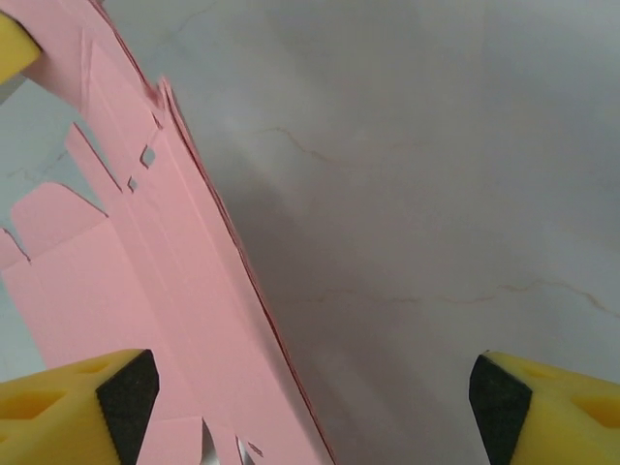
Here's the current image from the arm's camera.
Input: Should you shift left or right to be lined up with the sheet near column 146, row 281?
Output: Left.
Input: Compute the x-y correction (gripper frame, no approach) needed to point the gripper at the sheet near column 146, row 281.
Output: Left by 9.7 centimeters, down by 5.3 centimeters.
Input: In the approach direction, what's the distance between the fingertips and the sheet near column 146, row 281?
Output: 11.5 centimeters.
